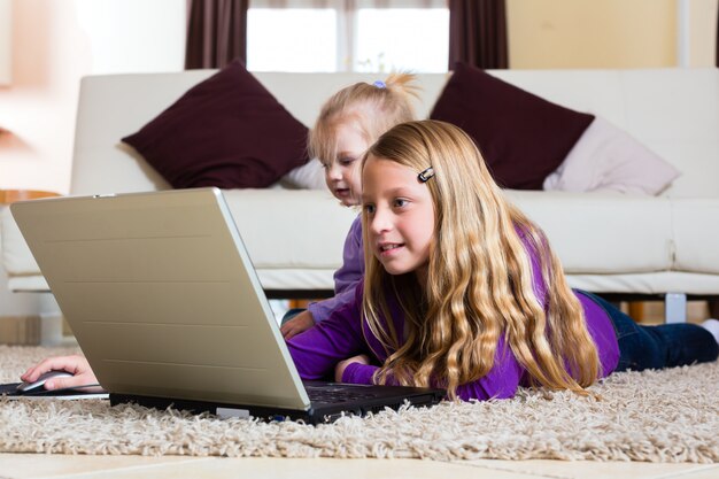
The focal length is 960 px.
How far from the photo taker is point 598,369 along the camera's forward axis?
1552 mm

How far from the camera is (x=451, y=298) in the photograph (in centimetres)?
133

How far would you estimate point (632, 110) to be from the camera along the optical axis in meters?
3.14

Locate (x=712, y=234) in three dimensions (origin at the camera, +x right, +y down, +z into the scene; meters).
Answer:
(0.92, -0.01, 2.50)

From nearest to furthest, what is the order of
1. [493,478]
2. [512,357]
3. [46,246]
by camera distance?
[493,478] < [46,246] < [512,357]

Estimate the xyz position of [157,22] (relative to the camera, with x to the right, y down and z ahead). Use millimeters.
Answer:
(-1161, -1251, 5523)

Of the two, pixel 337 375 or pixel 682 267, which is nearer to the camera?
pixel 337 375

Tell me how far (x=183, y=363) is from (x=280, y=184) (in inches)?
77.0

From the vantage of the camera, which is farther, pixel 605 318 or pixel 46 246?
pixel 605 318

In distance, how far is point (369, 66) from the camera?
6.24 metres

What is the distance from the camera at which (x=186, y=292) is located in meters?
1.00

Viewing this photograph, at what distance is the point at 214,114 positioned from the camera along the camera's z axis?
3.08 metres

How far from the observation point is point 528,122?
3043 mm

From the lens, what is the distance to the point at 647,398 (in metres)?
1.33

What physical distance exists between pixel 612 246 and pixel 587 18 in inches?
149

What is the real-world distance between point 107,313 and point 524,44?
5.37m

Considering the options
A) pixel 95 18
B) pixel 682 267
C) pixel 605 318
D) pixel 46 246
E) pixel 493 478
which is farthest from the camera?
pixel 95 18

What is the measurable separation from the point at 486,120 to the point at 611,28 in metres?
3.16

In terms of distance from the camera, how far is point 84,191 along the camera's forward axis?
305cm

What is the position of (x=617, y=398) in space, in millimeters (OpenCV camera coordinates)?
(354, 218, 1317)

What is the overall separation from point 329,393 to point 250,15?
5393 millimetres

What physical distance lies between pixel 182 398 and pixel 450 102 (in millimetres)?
2111

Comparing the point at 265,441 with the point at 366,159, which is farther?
the point at 366,159
